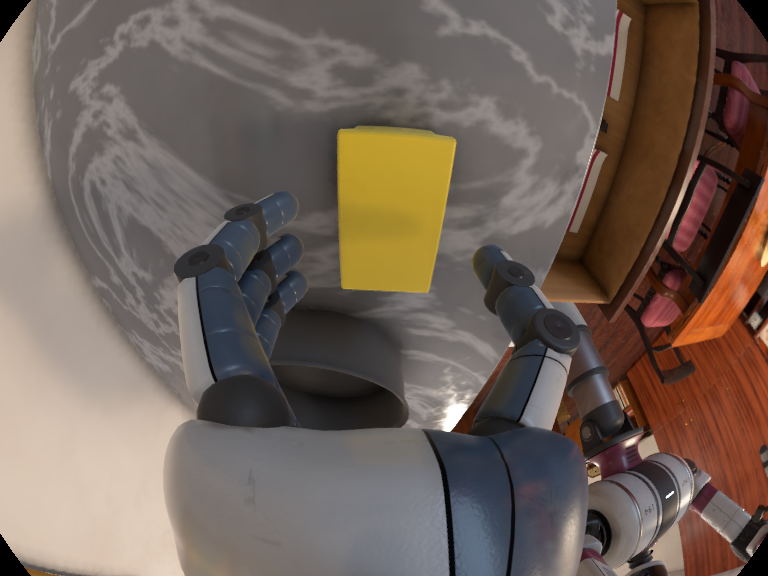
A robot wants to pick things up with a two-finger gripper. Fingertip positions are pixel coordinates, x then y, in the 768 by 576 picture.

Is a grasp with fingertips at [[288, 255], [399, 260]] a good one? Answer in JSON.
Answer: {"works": false, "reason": "finger_hits_object"}

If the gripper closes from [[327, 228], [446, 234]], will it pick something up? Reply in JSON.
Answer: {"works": true}

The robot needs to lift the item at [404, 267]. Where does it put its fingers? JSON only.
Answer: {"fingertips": [[328, 200], [450, 207]]}

